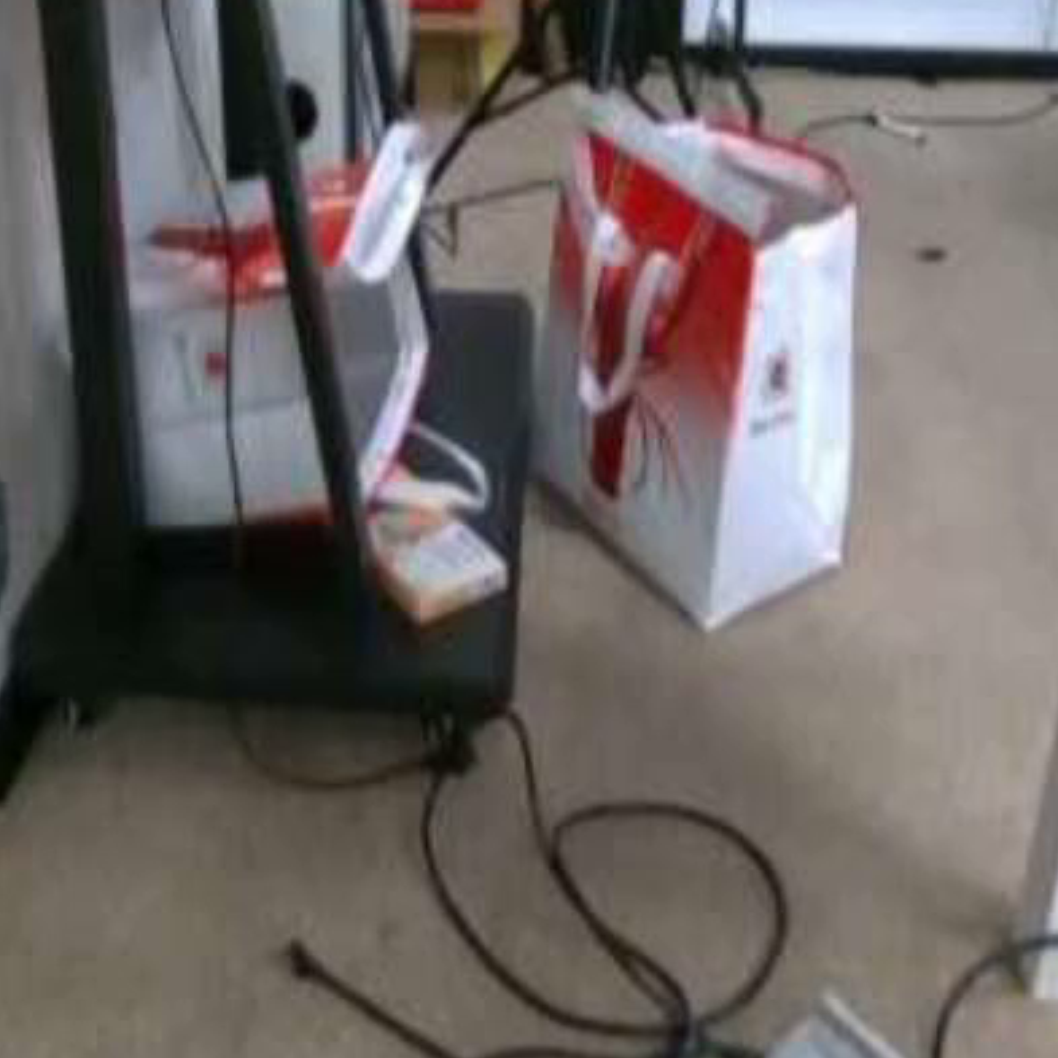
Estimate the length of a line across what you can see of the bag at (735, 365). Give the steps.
Physical size: about 30.8 cm
Endpoints: (538, 356), (853, 371)
Apparent size = sqrt((853 - 538)^2 + (371 - 356)^2) = 315 px
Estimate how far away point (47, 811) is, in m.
1.026
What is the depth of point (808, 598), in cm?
125.5
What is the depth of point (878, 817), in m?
1.020
